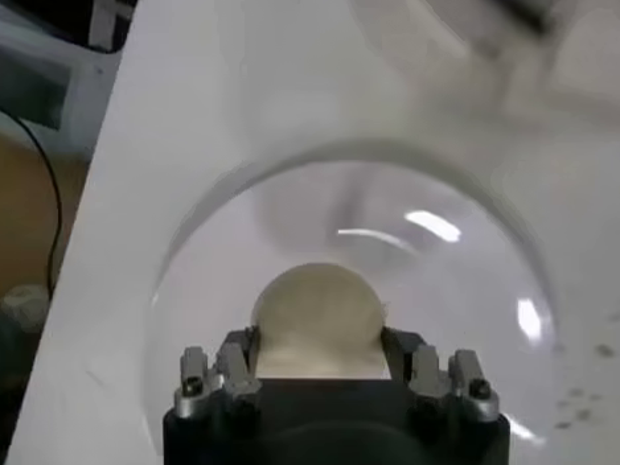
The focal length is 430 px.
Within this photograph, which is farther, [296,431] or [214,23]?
[214,23]

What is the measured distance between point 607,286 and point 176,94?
37.7 centimetres

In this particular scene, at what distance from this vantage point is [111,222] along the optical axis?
0.331 m

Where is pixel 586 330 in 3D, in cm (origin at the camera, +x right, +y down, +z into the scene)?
(22.5, 8.0, 35.3)

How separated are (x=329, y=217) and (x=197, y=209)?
103 mm

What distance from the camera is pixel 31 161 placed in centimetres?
102.7

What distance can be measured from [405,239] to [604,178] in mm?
172

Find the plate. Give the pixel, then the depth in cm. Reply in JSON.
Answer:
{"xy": [191, 270], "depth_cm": 31.3}

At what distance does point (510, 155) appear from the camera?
1.139 feet

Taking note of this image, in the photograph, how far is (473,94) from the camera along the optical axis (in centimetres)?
34.5

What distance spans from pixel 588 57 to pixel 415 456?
35.7cm

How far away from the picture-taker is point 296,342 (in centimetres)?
22.4

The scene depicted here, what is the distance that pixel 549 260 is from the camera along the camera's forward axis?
351 millimetres

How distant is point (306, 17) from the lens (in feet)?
1.106

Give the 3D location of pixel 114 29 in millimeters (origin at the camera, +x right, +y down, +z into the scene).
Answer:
(-364, -377, 795)

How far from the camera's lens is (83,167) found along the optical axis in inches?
38.45

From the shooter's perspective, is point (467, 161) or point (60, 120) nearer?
point (467, 161)
